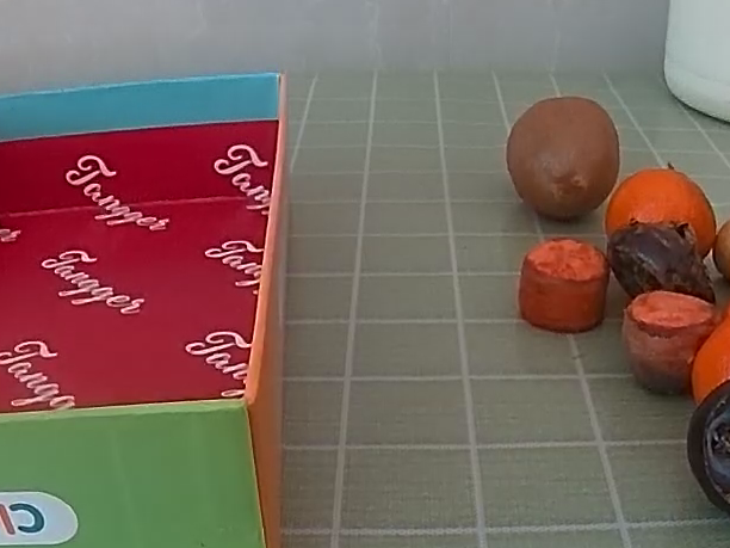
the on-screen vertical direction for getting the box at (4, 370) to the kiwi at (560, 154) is up
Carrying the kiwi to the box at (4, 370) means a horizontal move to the left in the frame.
